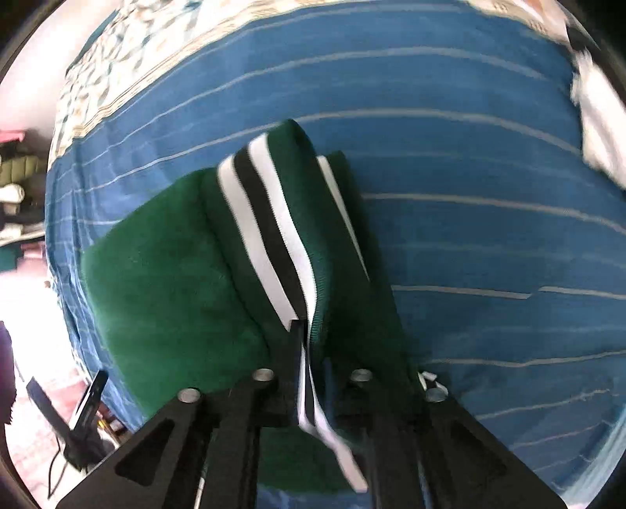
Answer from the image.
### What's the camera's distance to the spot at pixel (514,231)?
about 0.152 m

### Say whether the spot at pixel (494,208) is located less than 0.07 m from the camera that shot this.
nope

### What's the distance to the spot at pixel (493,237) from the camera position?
about 0.160 m

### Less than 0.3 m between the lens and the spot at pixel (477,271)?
yep

